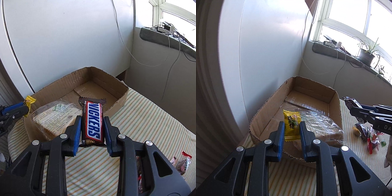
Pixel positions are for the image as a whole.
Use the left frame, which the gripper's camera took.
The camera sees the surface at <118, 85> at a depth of 25.2 centimeters.
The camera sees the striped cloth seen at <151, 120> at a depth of 22.4 centimeters.
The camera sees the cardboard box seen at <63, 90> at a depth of 28.6 centimeters.
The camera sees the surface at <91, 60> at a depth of 36.7 centimeters.
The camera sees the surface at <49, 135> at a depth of 13.4 centimeters.
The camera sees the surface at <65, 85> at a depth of 28.4 centimeters.
